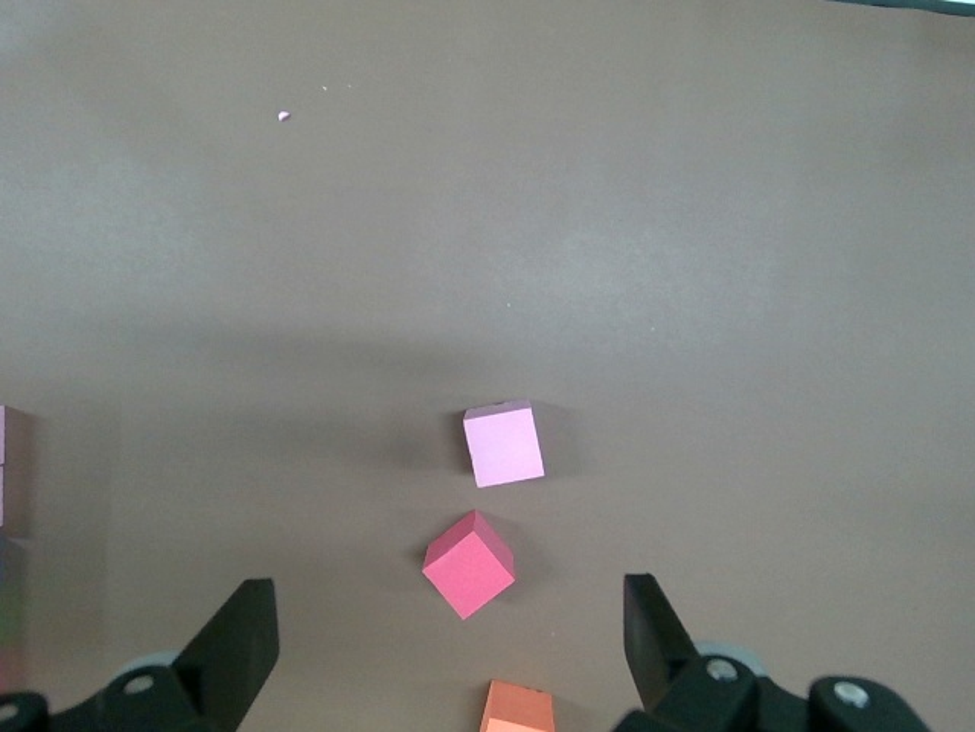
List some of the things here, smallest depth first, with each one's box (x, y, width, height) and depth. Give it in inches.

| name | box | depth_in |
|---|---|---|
| pink cube | [463, 401, 82, 87] | 19.9 |
| pink cube | [424, 511, 91, 108] | 20.3 |

